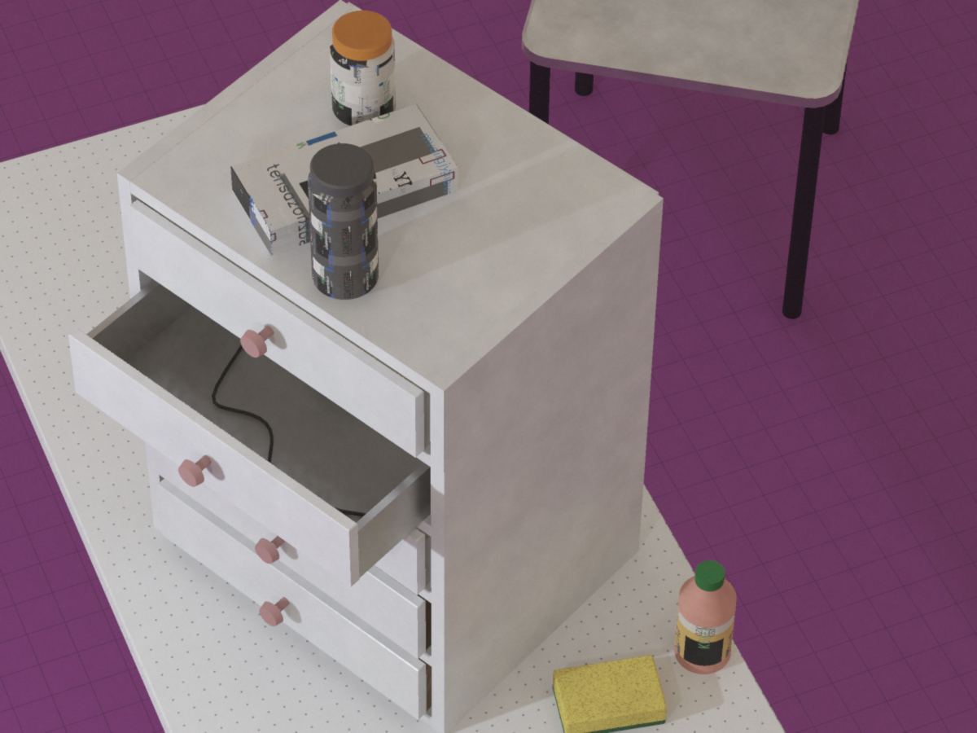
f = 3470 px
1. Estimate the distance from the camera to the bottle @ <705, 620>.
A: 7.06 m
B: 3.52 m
B
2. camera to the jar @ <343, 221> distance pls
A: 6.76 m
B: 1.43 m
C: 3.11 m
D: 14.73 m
C
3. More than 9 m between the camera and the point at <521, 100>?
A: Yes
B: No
B
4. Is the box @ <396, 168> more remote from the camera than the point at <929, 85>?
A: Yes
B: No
B
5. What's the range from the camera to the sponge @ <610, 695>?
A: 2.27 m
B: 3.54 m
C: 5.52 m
B
